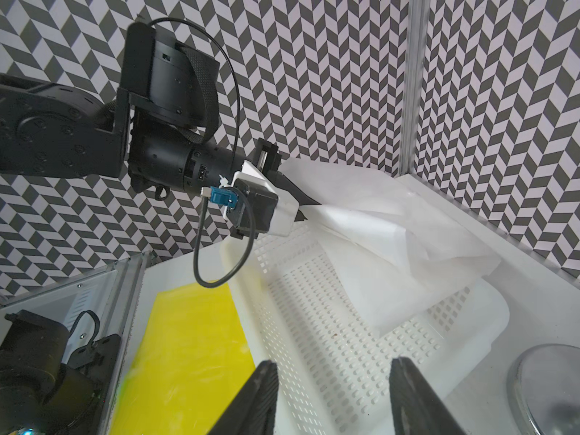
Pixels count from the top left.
(1) Estimate depth: the basket at [496, 316].
(A) 60.6 centimetres (B) 28.6 centimetres
Solution: B
(2) Compare the depth of the surface at [499, 243] and the surface at [88, 377]; which is closer to the camera?
(A) the surface at [88, 377] (B) the surface at [499, 243]
Solution: A
(3) distance from camera to the surface at [378, 88]?
(A) 61.6 centimetres (B) 379.3 centimetres (C) 112.9 centimetres (D) 206.9 centimetres
Solution: A
(4) From where this photo was taken, how far away is the surface at [516, 148]?
(A) 41.3 centimetres (B) 10.3 centimetres (C) 20.7 centimetres
Solution: A
